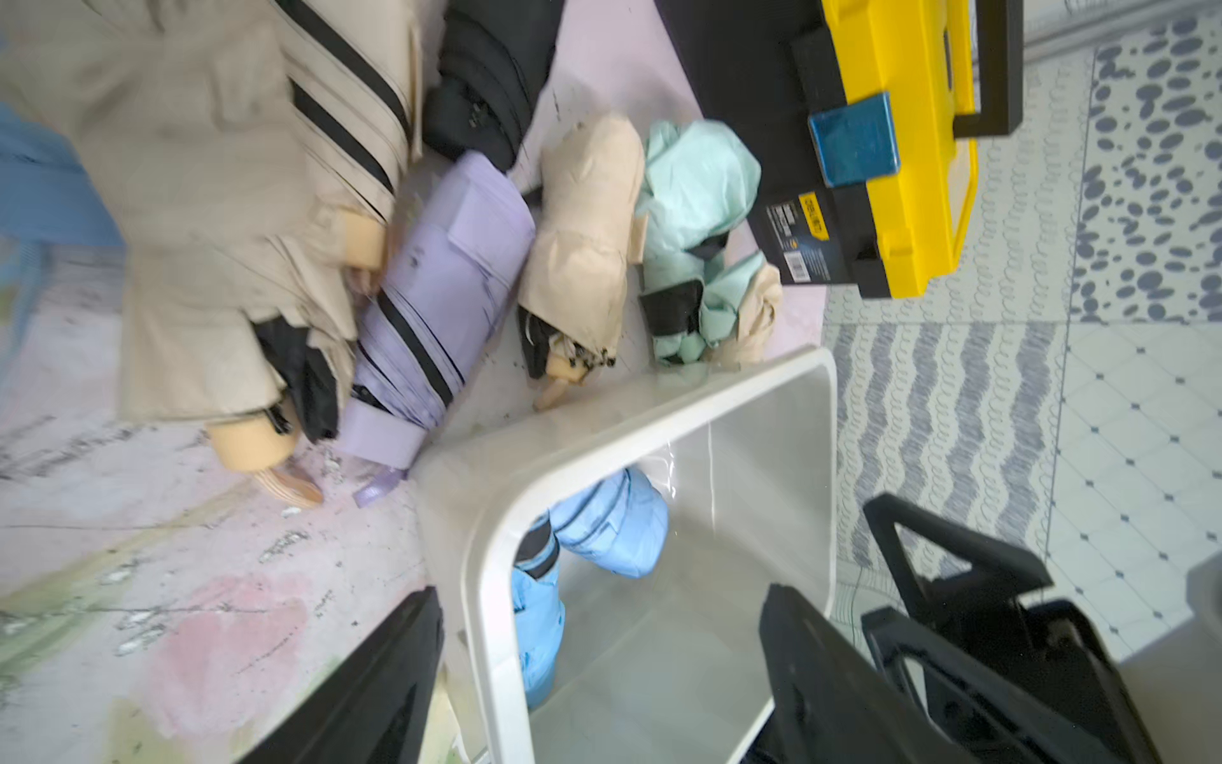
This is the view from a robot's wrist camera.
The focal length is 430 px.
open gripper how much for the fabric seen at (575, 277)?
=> around 6.0 centimetres
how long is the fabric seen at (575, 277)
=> around 14.5 centimetres
